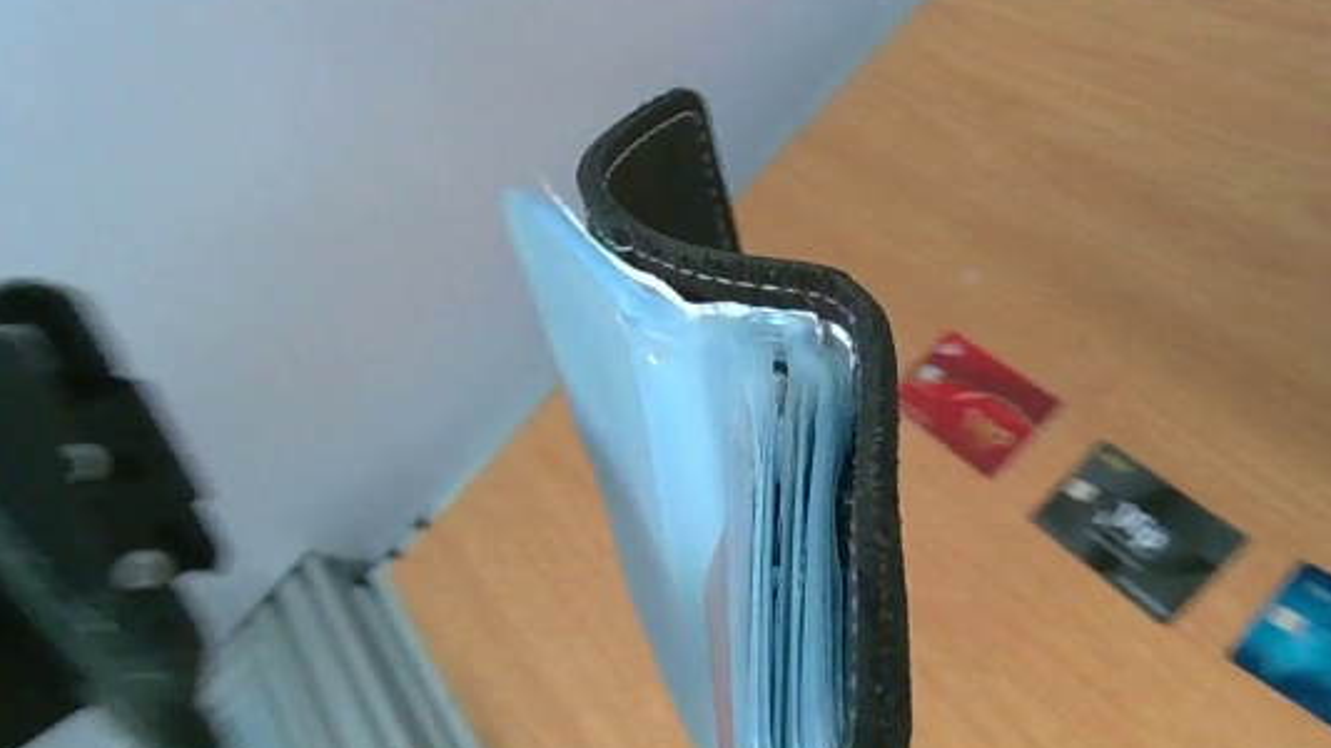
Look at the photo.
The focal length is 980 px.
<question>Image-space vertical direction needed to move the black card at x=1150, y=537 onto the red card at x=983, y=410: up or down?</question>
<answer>up</answer>
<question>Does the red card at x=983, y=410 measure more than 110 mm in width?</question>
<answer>no</answer>
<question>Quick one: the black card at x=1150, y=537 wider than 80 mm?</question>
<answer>no</answer>
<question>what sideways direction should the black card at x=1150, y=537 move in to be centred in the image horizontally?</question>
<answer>left</answer>
